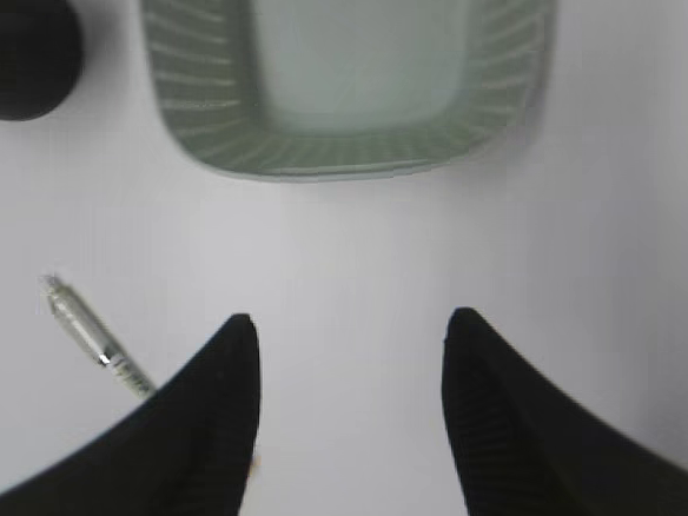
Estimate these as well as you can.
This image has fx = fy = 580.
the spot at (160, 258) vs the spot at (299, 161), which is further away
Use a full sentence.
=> From the camera's viewpoint, the farther of the spot at (160, 258) and the spot at (299, 161) is the spot at (160, 258).
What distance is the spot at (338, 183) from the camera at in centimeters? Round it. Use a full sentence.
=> Along the camera's viewing axis, the spot at (338, 183) is 30 cm out.
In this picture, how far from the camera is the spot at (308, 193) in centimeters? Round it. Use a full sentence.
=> From the viewpoint of this photo, the spot at (308, 193) is 31 cm away.
